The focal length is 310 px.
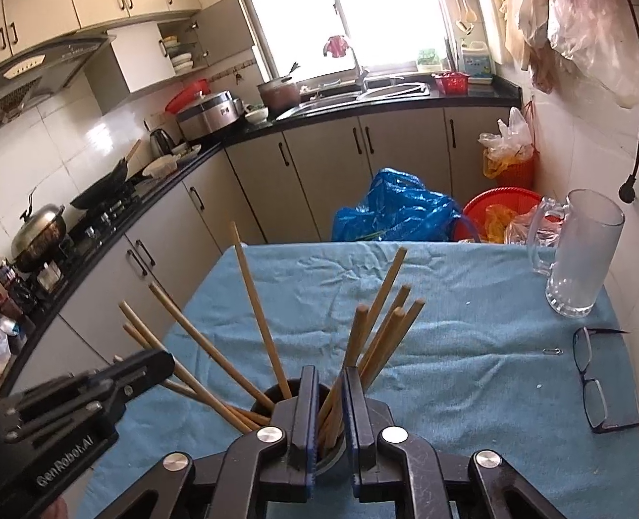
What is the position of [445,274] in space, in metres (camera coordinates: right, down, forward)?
(0.182, 0.019, 0.416)

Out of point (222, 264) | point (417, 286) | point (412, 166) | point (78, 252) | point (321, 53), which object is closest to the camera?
point (417, 286)

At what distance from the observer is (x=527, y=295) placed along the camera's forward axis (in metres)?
0.344

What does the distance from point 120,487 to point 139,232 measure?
963 mm

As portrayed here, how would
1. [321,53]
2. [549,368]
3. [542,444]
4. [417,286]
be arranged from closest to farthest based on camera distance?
1. [542,444]
2. [549,368]
3. [417,286]
4. [321,53]

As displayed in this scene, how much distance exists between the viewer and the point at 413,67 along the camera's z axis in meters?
1.441

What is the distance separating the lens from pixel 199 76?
1.684 meters

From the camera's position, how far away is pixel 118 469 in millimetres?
281

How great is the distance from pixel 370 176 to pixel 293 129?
41.8 cm

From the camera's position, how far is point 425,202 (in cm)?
71.4

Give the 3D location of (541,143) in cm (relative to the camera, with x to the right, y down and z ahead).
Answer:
(74.7, -42.7, 78.3)

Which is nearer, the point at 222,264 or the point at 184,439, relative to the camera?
the point at 184,439

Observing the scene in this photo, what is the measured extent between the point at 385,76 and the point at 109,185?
1.490 metres

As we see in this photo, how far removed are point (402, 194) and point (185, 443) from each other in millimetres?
722

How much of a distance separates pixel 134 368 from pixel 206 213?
1.345m

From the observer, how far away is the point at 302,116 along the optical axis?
1304 millimetres

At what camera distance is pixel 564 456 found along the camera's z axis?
6.96 inches

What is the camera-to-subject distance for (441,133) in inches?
44.51

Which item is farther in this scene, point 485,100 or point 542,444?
point 485,100

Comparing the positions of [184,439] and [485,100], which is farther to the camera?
[485,100]

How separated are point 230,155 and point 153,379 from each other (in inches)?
60.91

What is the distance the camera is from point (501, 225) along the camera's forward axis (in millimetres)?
714

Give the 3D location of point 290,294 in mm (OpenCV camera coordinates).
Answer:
(-45, 54, 471)
